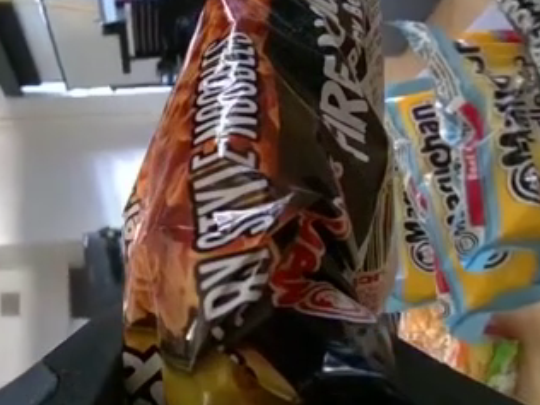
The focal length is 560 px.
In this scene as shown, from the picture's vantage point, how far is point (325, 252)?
0.076m

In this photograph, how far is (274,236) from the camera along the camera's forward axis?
71mm

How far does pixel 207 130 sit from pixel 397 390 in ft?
0.137

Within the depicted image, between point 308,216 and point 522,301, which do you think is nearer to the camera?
point 308,216

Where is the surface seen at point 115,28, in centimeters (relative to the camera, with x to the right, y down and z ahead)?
(-67.5, -76.3, 235.2)

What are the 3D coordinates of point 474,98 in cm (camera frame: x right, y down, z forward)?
(8.9, -4.6, 26.7)

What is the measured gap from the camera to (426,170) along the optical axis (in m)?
0.314

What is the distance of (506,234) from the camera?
244mm

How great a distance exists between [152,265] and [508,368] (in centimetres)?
39.0

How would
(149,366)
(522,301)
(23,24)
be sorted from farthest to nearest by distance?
(23,24) → (522,301) → (149,366)

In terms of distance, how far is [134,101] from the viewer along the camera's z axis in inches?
174.06

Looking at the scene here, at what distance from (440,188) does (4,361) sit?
13.836ft

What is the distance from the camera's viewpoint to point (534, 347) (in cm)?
40.8

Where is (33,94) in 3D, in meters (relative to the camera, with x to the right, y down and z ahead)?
(-1.943, -0.893, 4.314)

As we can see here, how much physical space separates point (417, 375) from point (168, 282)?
0.112 feet

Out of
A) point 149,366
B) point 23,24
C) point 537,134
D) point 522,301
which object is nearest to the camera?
point 149,366

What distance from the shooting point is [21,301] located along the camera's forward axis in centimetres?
391.5

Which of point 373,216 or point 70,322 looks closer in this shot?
point 373,216

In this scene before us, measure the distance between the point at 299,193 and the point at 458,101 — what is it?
0.217 m

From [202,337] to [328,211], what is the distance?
2.4 centimetres

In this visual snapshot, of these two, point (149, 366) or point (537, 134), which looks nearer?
point (149, 366)

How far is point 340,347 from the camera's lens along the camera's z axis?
0.072m

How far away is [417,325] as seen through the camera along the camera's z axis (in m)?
0.480
